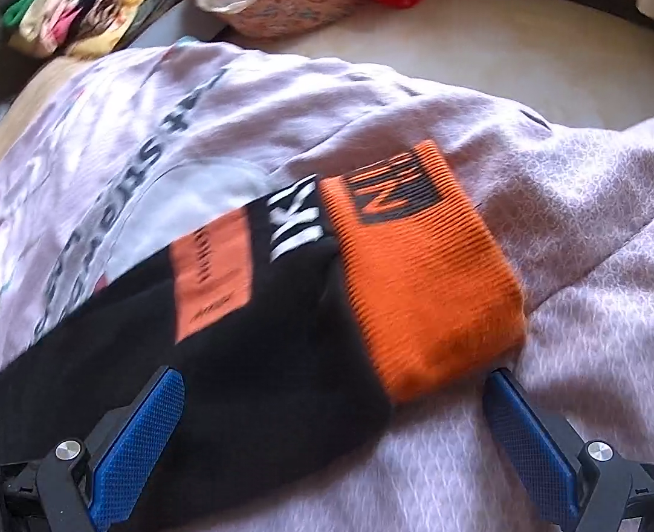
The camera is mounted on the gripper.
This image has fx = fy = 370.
true distance the spot at pixel (129, 526) to the spot at pixel (391, 73): 244 mm.
the spot at pixel (176, 61) distance to camera: 267 mm.
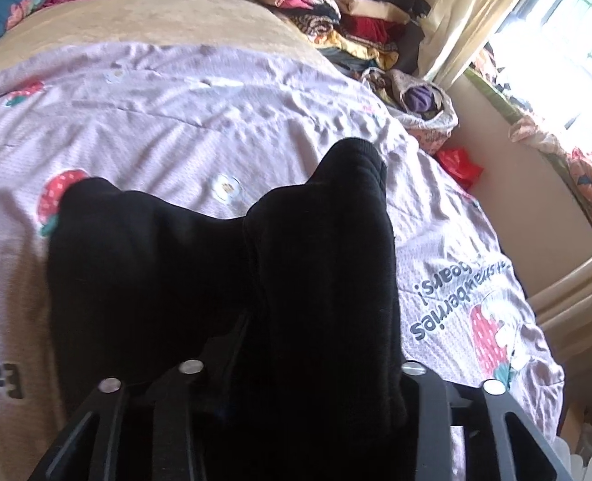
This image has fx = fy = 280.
true distance the spot at pixel (312, 230) to the spot at pixel (312, 369): 48 mm.
the spot at pixel (312, 230) distance to camera: 101 mm.
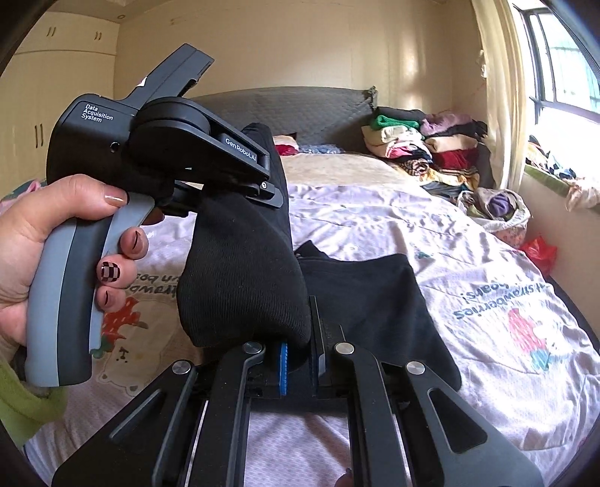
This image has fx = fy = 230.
true distance the spot at pixel (485, 223) to the spot at pixel (296, 304): 1435 mm.
the spot at pixel (390, 64) distance to camera: 1634 mm.
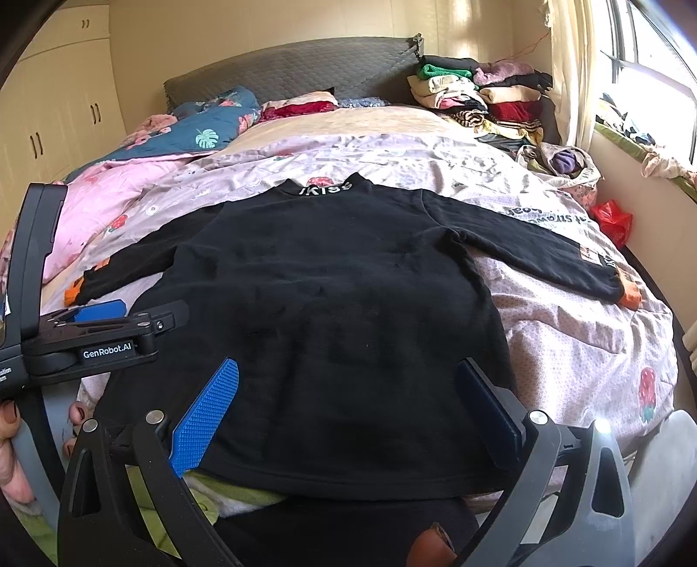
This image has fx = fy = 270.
true distance the spot at pixel (341, 387) to the spot at pixel (426, 223): 247 mm.
the spot at pixel (341, 387) distance to camera: 206 mm.
